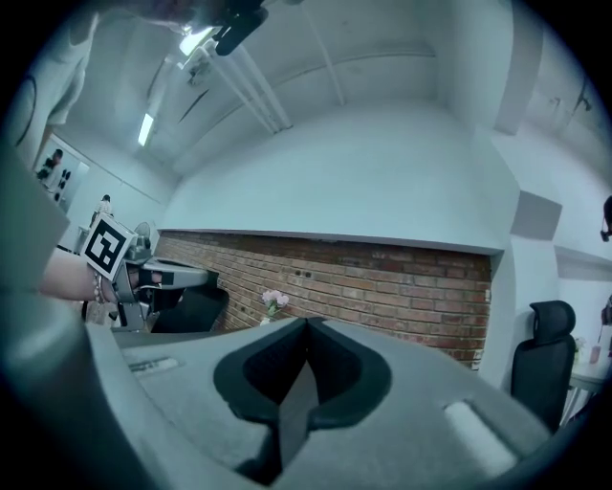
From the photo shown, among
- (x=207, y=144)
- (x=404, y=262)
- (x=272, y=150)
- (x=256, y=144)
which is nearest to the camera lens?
(x=404, y=262)

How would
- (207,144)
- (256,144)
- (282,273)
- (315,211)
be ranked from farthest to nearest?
1. (207,144)
2. (256,144)
3. (282,273)
4. (315,211)

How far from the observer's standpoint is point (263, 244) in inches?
45.52

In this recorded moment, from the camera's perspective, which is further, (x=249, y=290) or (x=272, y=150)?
(x=272, y=150)

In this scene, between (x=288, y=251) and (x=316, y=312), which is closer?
(x=316, y=312)

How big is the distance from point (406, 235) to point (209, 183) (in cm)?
254.0

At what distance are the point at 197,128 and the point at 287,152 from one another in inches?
93.78

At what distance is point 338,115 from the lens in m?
1.231

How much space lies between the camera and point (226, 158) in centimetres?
200.5

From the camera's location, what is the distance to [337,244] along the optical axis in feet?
2.960

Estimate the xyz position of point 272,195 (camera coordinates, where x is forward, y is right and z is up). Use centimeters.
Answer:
(112.3, -28.4, 40.8)

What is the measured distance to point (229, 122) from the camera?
1.779 meters

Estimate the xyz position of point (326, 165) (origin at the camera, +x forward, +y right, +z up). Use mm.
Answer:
(1006, 150, 613)

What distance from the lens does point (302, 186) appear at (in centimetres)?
102.1

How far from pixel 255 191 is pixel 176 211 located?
249.5cm

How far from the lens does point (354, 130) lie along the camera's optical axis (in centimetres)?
103.8

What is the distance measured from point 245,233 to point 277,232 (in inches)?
15.57

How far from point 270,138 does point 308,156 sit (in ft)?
3.039

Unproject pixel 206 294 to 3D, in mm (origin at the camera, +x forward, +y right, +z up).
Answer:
(1034, -847, -409)

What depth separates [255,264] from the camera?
1117 mm

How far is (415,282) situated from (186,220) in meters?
2.736

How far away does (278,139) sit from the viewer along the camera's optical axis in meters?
1.486
